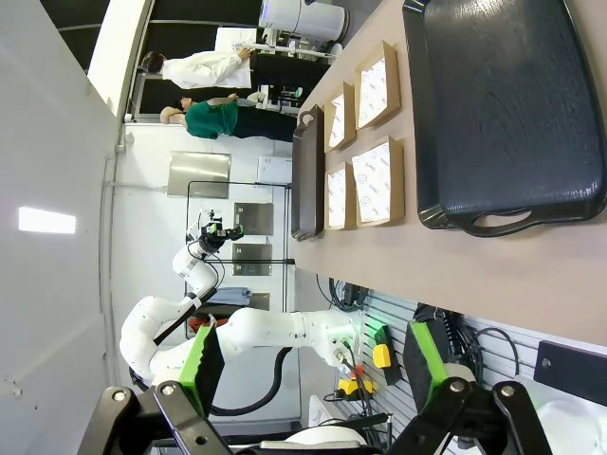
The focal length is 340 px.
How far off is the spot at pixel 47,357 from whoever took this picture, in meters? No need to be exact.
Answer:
2.04 meters from the camera.
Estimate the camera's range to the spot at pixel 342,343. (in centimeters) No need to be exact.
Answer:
Roughly 102 centimeters.
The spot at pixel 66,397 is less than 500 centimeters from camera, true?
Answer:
Yes
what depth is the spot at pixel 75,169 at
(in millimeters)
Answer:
About 2666 millimeters from the camera.
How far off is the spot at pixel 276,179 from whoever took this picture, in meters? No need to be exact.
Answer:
4.41 meters.
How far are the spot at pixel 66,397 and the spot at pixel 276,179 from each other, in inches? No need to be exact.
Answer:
About 137 inches apart.
